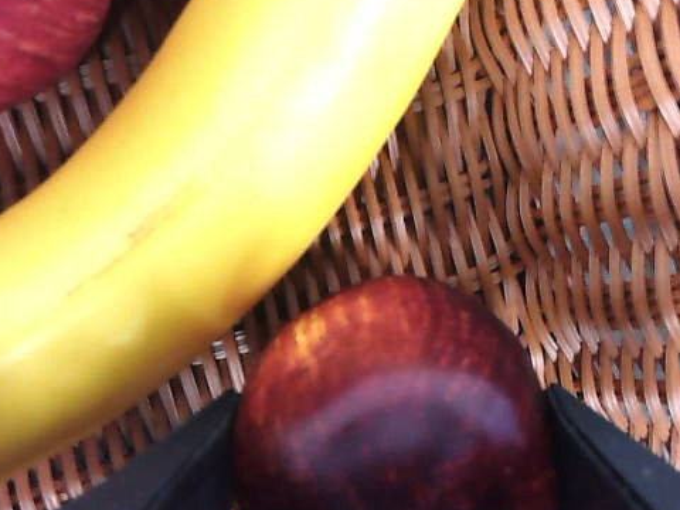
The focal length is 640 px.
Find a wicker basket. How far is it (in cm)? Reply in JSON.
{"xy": [585, 169], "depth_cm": 13.4}
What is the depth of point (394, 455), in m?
0.09
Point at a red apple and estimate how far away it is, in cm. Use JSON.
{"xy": [393, 456], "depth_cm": 9.3}
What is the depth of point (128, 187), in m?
0.11
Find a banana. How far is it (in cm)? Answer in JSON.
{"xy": [88, 292], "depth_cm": 10.3}
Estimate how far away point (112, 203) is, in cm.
10.7
